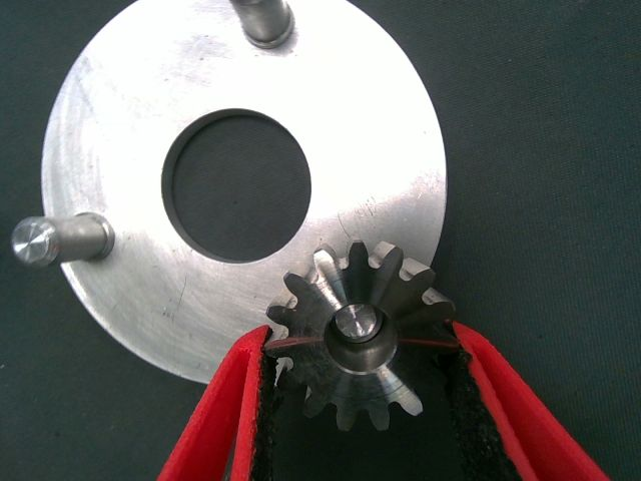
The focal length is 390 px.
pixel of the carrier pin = (356, 324)
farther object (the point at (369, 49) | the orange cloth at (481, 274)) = not visible
